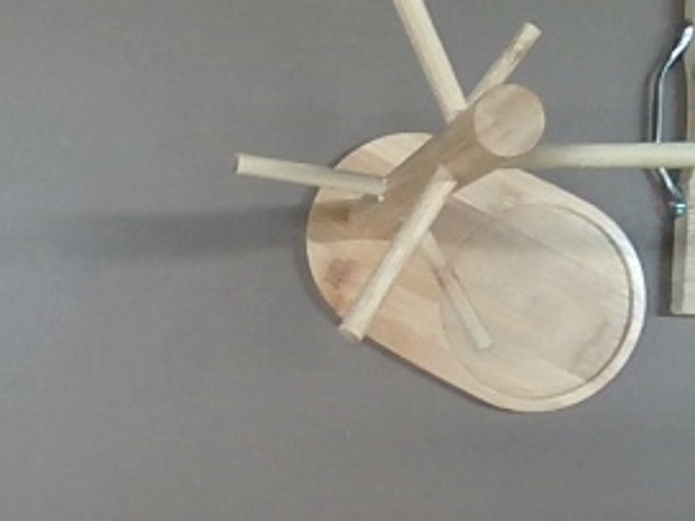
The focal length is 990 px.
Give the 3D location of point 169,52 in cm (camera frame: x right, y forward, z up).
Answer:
(-11.1, 62.5, 12.7)

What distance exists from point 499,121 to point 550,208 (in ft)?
0.993

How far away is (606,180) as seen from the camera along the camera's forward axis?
0.659 metres

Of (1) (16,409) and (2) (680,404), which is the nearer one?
(1) (16,409)

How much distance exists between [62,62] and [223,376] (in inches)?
8.57

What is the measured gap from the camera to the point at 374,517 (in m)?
0.623

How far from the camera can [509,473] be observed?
63.7cm

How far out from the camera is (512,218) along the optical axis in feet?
2.095

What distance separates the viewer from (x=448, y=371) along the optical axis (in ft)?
2.058

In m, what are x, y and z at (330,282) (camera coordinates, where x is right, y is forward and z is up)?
(-0.011, 0.618, -0.015)

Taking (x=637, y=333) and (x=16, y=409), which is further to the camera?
(x=637, y=333)

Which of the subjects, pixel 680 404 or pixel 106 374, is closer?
pixel 106 374

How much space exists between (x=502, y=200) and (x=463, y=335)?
0.085 m

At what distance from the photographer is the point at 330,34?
64.1cm

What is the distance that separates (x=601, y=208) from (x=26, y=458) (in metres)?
0.393

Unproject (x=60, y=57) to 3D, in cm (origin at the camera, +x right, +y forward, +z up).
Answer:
(-17.8, 61.5, 12.4)

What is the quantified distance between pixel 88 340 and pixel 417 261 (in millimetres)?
210

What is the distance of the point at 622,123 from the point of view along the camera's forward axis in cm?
66.3

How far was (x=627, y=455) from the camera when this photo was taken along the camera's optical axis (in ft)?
2.128

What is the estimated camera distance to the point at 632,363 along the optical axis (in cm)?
65.3

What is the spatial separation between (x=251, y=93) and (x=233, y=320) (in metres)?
0.140
